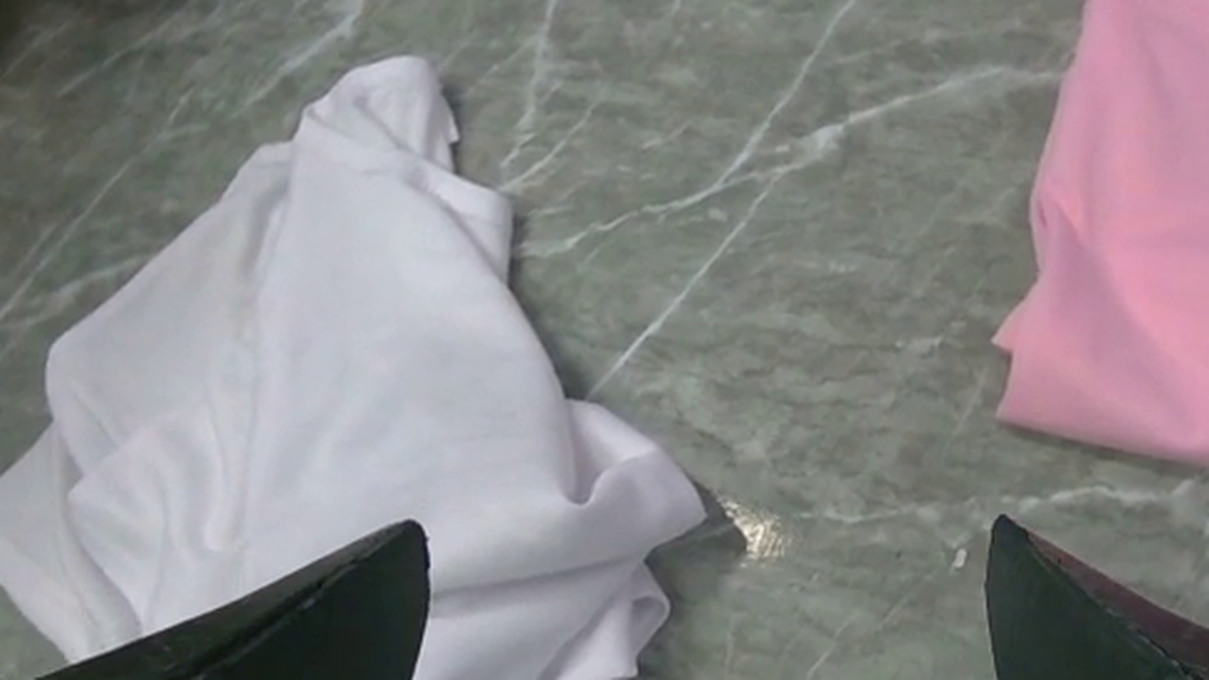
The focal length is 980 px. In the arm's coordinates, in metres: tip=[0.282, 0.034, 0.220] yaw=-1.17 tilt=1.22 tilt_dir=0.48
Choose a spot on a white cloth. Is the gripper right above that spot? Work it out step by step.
White cloth: at (325, 369)
Where the gripper would land: (853, 671)
Gap right in the picture ≈ -0.207 m
Gap up in the picture ≈ 0.117 m
Picture right, in the arm's axes = (cos(yaw), sin(yaw)) = (cos(-1.17), sin(-1.17)) = (0.390, -0.921)
Picture up, in the arm's axes = (-sin(yaw), cos(yaw)) = (0.921, 0.390)
Move = gap right × picture right + gap up × picture up = -0.207 × (0.390, -0.921) + 0.117 × (0.921, 0.390) = (0.027, 0.236) m
Goal = tip + move = (0.282, 0.034) + (0.027, 0.236) = (0.309, 0.270) m
Distance to move = √(0.027² + 0.236²) = 0.238 m
Lined up (within 0.02 m)? 0.238 ≥ 0.02, so no
